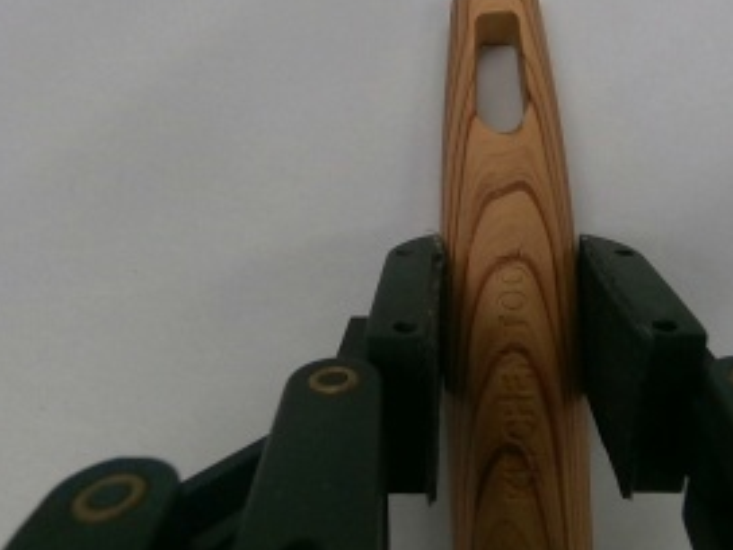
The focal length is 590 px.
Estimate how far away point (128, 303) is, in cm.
10.7
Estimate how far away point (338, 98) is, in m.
0.108
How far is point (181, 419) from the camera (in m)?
0.105
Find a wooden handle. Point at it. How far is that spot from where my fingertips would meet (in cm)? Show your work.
Where the fingertips would meet: at (503, 287), depth: about 11.2 cm
Wooden handle: at (518, 446), depth: about 8.0 cm
Forward = object depth - fingertip depth = 8.0 - 11.2 = -3.2 cm
Right of the fingertips: about -0.1 cm
Down from the fingertips: about 2.0 cm
Distance = sqrt(forward^2 + right^2 + down^2) = sqrt((-3.2)^2 + (-0.1)^2 + 2.0^2) = 3.8 cm
